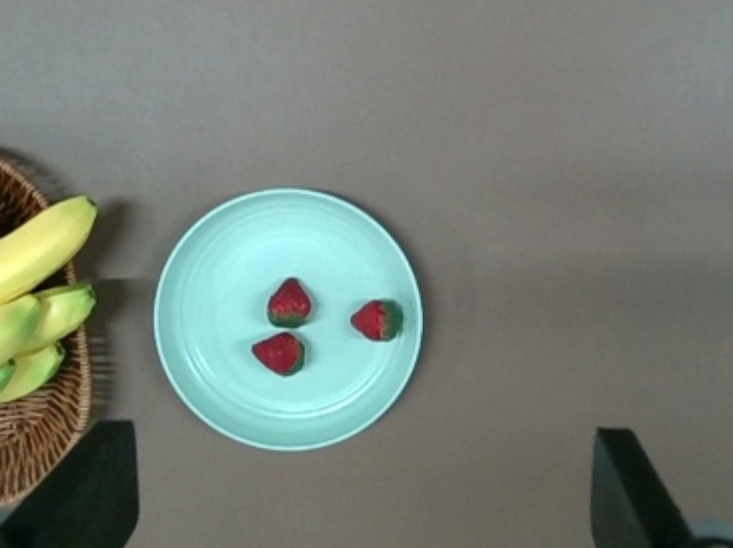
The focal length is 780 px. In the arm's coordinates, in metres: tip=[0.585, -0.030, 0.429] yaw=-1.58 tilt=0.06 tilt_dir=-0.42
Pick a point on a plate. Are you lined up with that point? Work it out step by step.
Plate: at (219, 261)
Spot straight below the gripper: (389, 243)
Offset right in the picture ≈ -0.129 m
Offset up in the picture ≈ -0.013 m
Picture right, in the arm's axes = (cos(yaw), sin(yaw)) = (cos(-1.58), sin(-1.58)) = (-0.009, -1.000)
Picture up, in the arm's axes = (-sin(yaw), cos(yaw)) = (1.000, -0.009)
Move = offset right × picture right + offset up × picture up = -0.129 × (-0.009, -1.000) + (-0.013) × (1.000, -0.009) = (-0.012, 0.129) m
Goal = tip + move = (0.585, -0.030) + (-0.012, 0.129) = (0.573, 0.099) m
Length of the move = √((-0.012)² + 0.129²) = 0.130 m
Lined up (within 0.02 m)? 0.130 ≥ 0.02, so no
